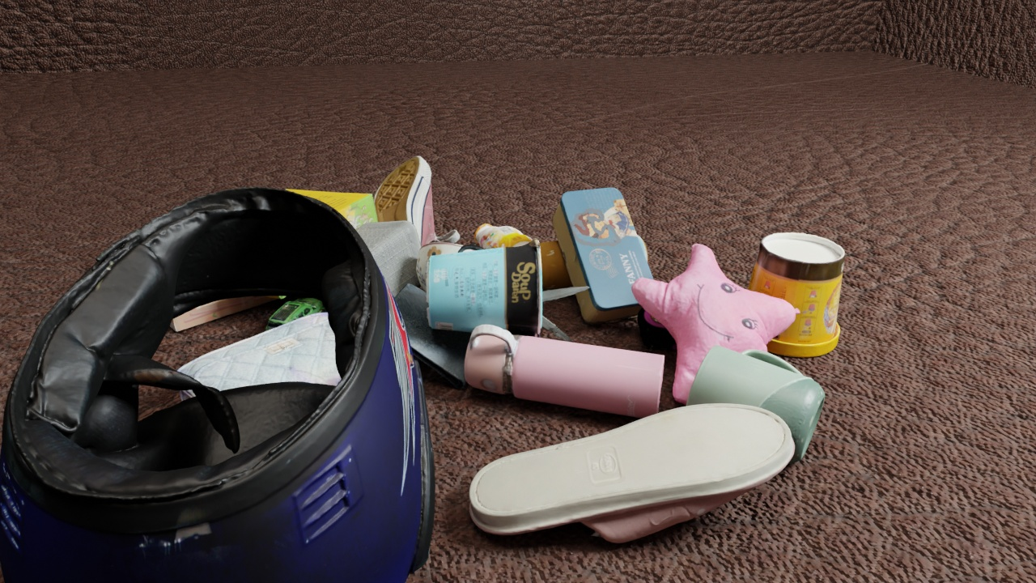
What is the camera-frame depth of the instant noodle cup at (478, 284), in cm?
79.8
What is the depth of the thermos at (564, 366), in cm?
74.7
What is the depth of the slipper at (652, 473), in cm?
61.8
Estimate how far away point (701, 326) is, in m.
0.78
